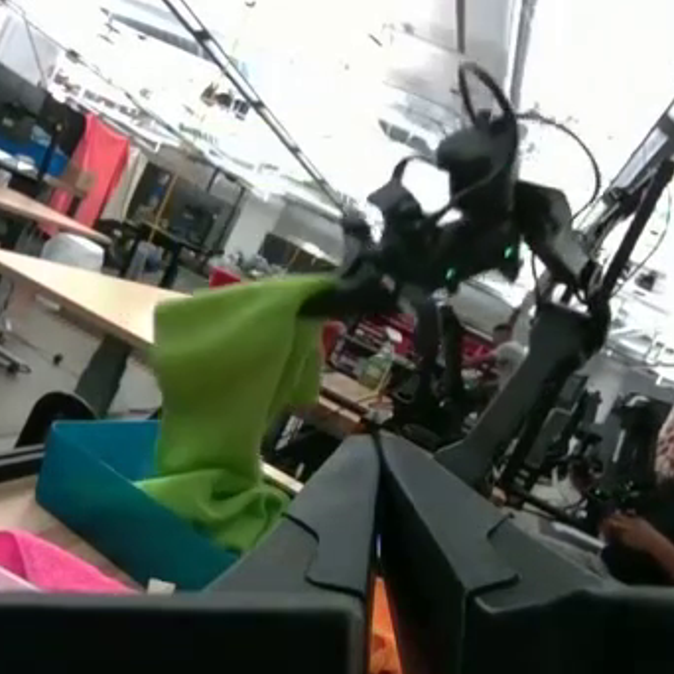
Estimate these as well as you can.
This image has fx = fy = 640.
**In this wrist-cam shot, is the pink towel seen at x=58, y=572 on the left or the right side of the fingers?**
Left.

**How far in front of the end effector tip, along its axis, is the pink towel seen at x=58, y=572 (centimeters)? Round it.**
23 centimeters.

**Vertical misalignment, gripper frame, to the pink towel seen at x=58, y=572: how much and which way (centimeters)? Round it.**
21 centimeters down.

